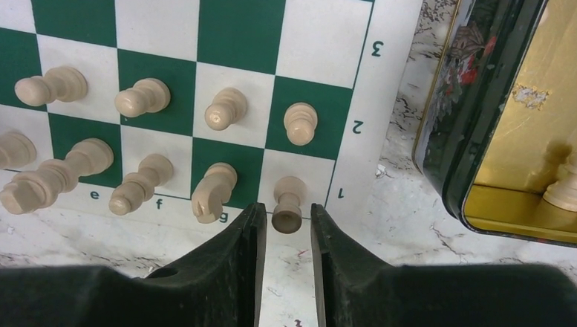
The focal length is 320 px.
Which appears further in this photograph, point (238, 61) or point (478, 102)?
point (238, 61)

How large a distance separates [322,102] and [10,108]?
15.7cm

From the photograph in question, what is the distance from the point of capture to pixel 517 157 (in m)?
0.157

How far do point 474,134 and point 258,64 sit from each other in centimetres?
9.5

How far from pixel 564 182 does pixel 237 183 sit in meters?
0.163

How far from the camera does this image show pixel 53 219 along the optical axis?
192 mm

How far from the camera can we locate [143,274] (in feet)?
0.673

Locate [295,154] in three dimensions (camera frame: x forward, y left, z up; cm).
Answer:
(16.6, -0.4, 0.4)

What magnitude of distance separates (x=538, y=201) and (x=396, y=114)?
8.5cm

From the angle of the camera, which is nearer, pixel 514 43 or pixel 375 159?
pixel 514 43

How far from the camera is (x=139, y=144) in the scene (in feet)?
0.554

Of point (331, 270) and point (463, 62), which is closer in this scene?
point (331, 270)

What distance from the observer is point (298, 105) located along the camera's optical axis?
15.0 centimetres

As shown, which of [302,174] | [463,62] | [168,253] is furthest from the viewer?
[168,253]

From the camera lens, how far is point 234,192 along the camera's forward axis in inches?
6.95

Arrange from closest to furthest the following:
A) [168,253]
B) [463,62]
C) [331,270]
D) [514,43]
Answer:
[331,270]
[514,43]
[463,62]
[168,253]

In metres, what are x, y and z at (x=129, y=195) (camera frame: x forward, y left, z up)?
(0.139, 0.068, -0.014)

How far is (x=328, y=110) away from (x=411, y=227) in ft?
0.273

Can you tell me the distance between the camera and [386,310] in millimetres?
33

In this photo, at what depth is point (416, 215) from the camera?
0.581 ft

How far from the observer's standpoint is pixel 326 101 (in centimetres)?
15.4

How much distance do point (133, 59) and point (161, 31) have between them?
0.020 m

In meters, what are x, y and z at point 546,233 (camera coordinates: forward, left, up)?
(0.121, -0.101, -0.027)
